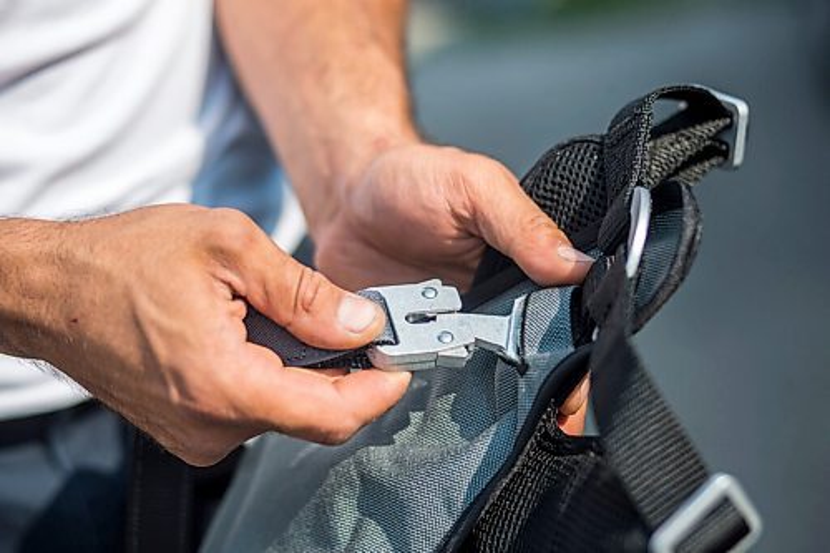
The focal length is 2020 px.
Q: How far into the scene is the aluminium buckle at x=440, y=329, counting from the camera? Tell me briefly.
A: Estimated at 0.873m.
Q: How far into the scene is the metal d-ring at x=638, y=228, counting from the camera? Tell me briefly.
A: Estimated at 0.837m.
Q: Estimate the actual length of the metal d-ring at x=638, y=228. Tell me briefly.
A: around 0.038m
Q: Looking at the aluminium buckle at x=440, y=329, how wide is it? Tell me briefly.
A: 0.037m or so.
